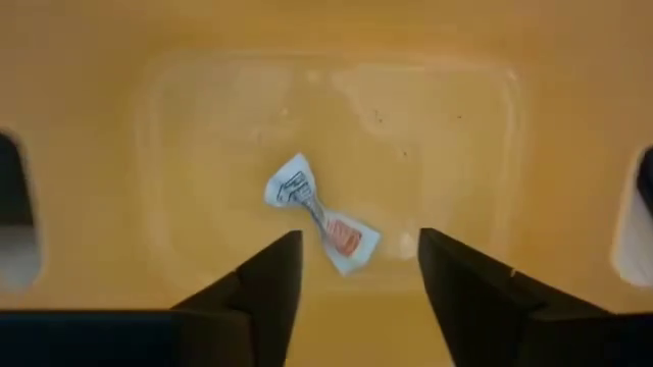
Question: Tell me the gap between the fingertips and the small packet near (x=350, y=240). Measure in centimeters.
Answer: approx. 6.3 cm

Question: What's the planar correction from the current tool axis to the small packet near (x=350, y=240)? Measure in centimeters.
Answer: 0.1 cm right, then 3.1 cm down

